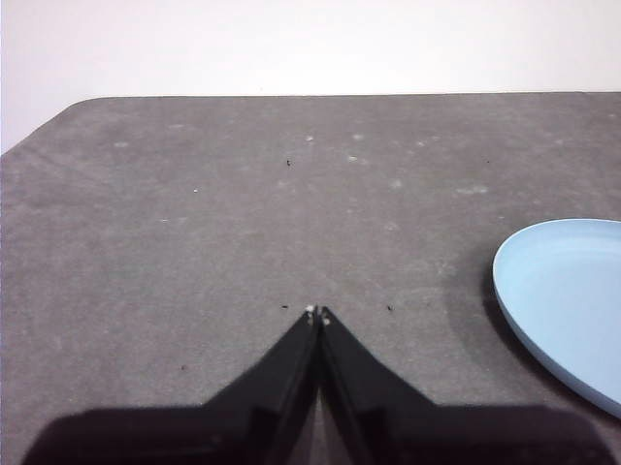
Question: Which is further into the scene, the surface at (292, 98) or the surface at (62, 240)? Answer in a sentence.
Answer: Seen from the camera, of the surface at (292, 98) and the surface at (62, 240) the further one is the surface at (292, 98).

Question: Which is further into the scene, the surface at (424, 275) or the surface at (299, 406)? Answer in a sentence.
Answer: Seen from the camera, of the surface at (424, 275) and the surface at (299, 406) the further one is the surface at (424, 275).

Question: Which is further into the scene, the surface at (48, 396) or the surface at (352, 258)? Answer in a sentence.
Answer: Seen from the camera, of the surface at (48, 396) and the surface at (352, 258) the further one is the surface at (352, 258).

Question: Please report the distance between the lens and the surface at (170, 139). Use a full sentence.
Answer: The distance between the camera and the surface at (170, 139) comes out to 56.2 cm.

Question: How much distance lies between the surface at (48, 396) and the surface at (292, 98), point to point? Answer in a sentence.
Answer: A string stretched from the surface at (48, 396) to the surface at (292, 98) would measure 57.5 cm.

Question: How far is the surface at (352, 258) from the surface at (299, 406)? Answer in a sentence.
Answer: The distance from the surface at (352, 258) to the surface at (299, 406) is 26.3 cm.

